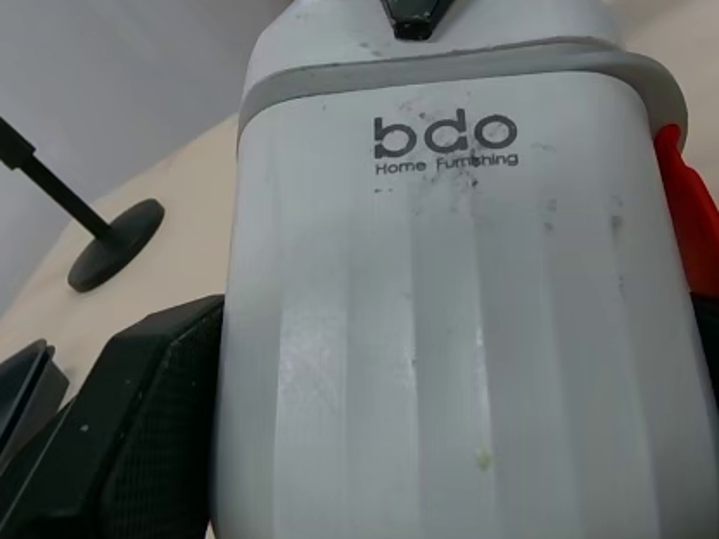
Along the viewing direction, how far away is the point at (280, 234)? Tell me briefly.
About 8.7 cm.
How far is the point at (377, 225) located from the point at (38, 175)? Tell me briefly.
About 53.5 cm apart.
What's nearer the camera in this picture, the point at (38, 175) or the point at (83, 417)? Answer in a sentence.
It's the point at (83, 417).
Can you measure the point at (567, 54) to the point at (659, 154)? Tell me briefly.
Looks like 2.1 cm.
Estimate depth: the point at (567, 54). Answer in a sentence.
I'd estimate 9.4 cm.
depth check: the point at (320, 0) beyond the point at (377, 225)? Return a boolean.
True
